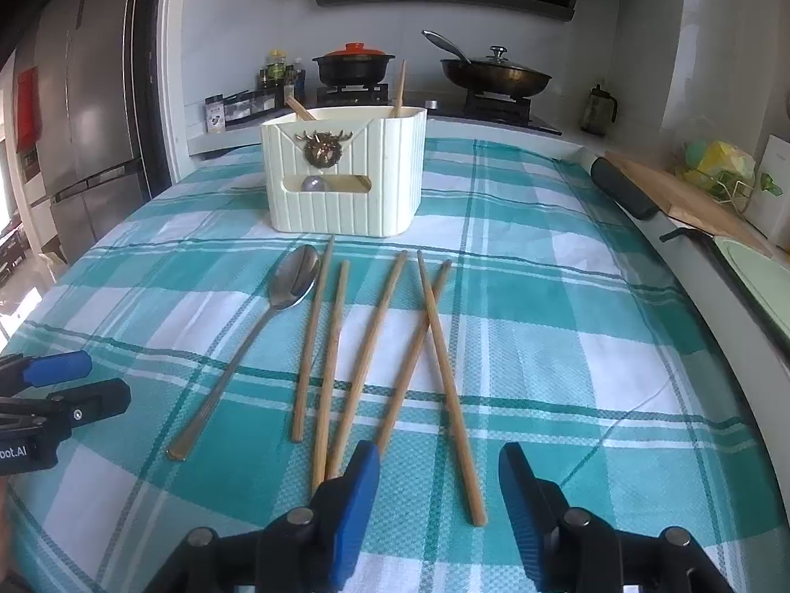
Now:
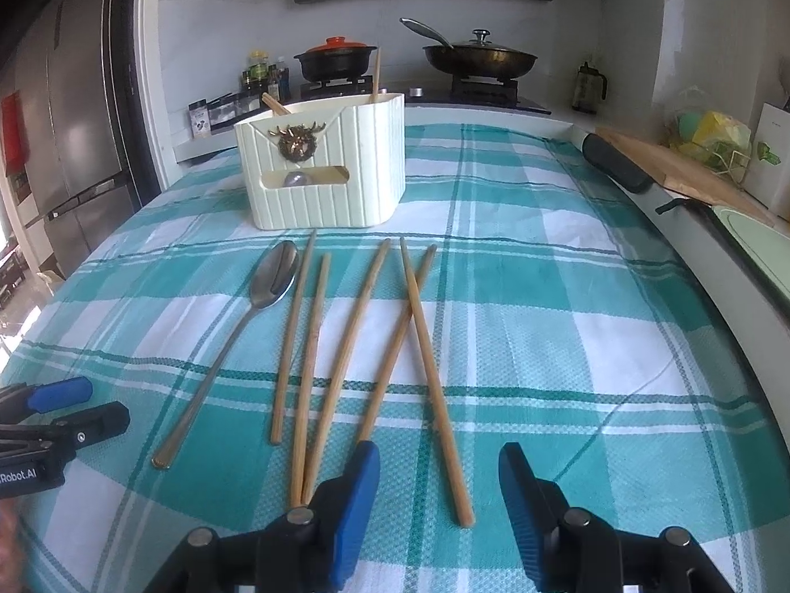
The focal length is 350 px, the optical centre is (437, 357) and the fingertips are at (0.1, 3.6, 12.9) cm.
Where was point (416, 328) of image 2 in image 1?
[433, 338]
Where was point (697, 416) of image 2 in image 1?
[690, 434]
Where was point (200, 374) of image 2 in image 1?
[218, 369]
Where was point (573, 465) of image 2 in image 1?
[576, 473]
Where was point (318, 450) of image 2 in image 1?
[339, 450]
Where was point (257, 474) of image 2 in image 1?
[277, 470]
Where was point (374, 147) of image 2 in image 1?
[398, 160]
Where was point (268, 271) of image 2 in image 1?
[288, 273]
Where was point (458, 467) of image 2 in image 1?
[473, 471]
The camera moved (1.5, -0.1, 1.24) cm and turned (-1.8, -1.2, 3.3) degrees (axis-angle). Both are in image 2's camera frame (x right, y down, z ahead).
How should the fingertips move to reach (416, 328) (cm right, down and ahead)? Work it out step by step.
Same point in image 1: (433, 338)
Lens distortion: small
With the camera's turn undone = (433, 338) rotated by (1.8, 1.2, -3.3) degrees = (439, 327)
Parallax in x = 439 - 416 = 23 px
Pixels from centre = 439 - 437 = 2 px
Depth = (focal length * move right - pixels from centre * move ahead) / parallax = (350 * 1.5 - 2 * 1.24) / 23 = (525 - 2.48) / 23 = 522.52 / 23 = 22.7 cm
Right of the camera = (x - centre x) * depth / focal length = (416 - 437) * 22.7 / 350 = -1.4 cm
Down from the camera = (y - centre y) * depth / focal length = (328 - 357) * 22.7 / 350 = -1.9 cm
From the fingertips = (right, down, depth) - fingertips = (-1.4, -1.9, 22.7) - (0.1, 3.6, 12.9) = (-1.5, -5.5, 9.8) cm
Between the fingers? no
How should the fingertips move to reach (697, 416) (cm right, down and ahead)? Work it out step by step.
Same point in image 1: (690, 434)
Lens distortion: too large to triangulate
Depth ≈ 18.0 cm
Right of the camera ≈ 17.1 cm
Down from the camera ≈ 3.9 cm
From the fingertips = (right, down, depth) - fingertips = (17.1, 3.9, 18.0) - (0.1, 3.6, 12.9) = (17.0, 0.3, 5.1) cm
Between the fingers? no
